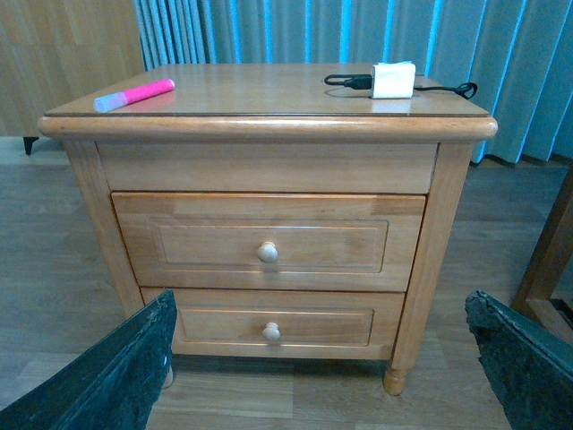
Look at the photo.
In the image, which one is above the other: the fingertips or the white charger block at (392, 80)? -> the white charger block at (392, 80)
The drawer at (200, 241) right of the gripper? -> no
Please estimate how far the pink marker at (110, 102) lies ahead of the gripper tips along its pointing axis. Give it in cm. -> about 31.3 cm
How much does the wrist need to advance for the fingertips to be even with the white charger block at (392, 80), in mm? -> about 357 mm
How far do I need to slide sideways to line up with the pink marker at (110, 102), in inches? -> 7.8 in left
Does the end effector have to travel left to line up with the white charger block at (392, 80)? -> no
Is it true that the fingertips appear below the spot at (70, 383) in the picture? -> no
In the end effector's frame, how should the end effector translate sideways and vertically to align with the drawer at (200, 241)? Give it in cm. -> 12.0 cm left; 18.2 cm down
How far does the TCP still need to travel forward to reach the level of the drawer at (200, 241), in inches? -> about 11.9 in
